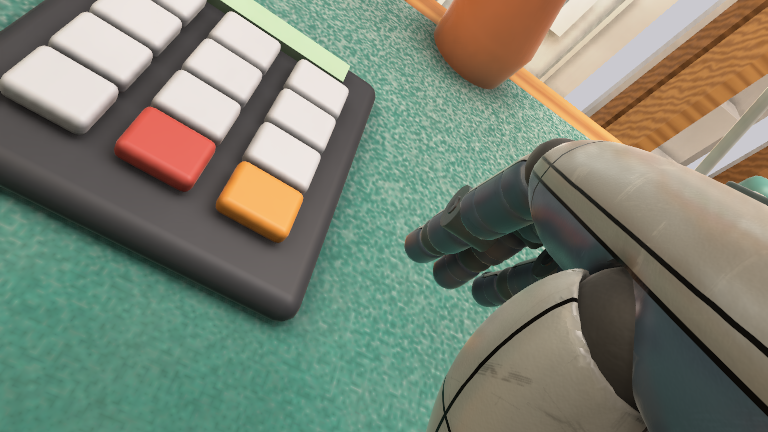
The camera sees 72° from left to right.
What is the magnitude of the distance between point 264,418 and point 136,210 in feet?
0.423

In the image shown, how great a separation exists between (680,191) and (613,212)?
1.0cm

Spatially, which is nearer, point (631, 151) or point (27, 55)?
point (631, 151)

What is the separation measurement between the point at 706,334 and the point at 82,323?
27.1cm

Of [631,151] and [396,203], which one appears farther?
[396,203]

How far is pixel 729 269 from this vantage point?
0.213 ft

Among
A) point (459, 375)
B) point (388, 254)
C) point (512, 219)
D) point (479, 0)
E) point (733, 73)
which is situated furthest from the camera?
point (733, 73)

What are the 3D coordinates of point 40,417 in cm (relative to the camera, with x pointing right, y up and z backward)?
(-14.8, -8.7, -23.0)

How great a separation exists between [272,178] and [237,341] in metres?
0.098

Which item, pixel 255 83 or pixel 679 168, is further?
pixel 255 83

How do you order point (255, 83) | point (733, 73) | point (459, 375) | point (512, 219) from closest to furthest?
point (459, 375) → point (512, 219) → point (255, 83) → point (733, 73)

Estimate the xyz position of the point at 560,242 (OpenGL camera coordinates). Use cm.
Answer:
(3.3, -0.5, -10.1)

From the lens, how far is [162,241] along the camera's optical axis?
28.2 cm

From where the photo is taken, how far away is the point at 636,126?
2108 millimetres

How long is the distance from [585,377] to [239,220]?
257 millimetres

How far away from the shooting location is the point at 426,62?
1.858 ft

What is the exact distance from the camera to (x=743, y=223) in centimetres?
7.1

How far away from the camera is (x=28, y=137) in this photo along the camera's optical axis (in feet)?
0.884

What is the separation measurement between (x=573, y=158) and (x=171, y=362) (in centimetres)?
23.5

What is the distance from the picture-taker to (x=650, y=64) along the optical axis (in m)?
2.376

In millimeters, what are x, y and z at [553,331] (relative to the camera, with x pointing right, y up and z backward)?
(25, -17, -79)

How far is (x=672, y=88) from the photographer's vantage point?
2.037 m

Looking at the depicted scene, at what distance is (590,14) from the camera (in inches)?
83.21
